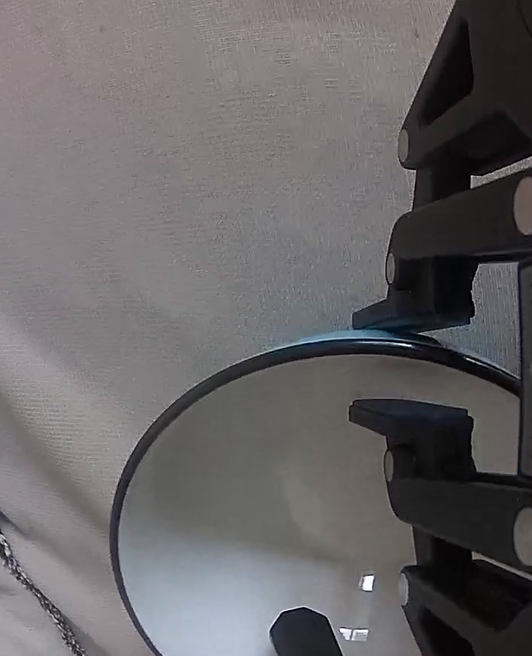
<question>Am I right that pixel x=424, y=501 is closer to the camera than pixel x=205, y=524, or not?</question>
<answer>Yes</answer>
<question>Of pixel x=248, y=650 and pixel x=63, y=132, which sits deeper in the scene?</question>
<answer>pixel x=63, y=132</answer>
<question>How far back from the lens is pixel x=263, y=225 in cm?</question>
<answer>18.8</answer>
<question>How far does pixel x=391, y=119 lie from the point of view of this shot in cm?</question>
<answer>16.8</answer>
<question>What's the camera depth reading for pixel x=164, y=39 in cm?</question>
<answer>17.8</answer>
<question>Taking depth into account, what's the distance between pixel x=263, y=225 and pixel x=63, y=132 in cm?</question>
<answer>8.7</answer>
